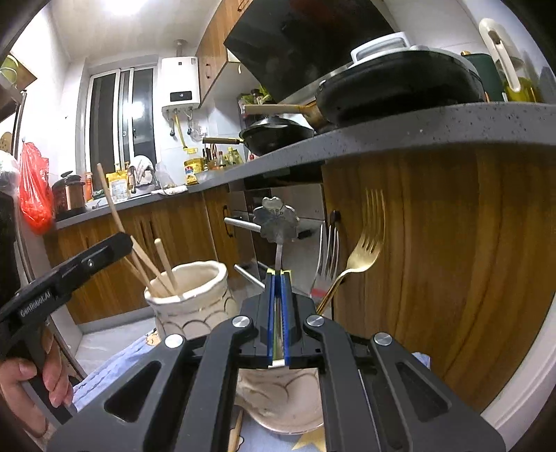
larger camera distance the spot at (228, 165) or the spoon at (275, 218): the spot at (228, 165)
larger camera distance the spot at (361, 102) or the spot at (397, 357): the spot at (361, 102)
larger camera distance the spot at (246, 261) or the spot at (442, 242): the spot at (246, 261)
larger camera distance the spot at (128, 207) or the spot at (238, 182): the spot at (128, 207)
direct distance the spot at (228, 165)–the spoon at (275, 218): 154.6 centimeters
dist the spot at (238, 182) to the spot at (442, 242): 77.5 centimeters
